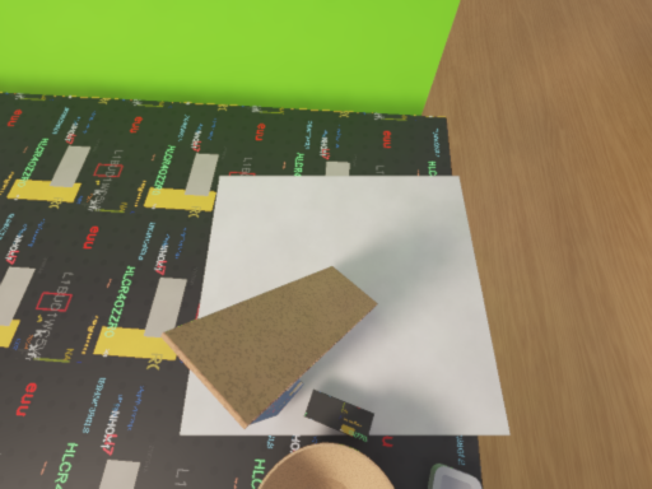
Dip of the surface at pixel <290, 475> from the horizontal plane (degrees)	49°
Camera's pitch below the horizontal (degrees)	66°
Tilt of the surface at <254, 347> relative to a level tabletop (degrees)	51°
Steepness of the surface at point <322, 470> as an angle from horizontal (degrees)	38°
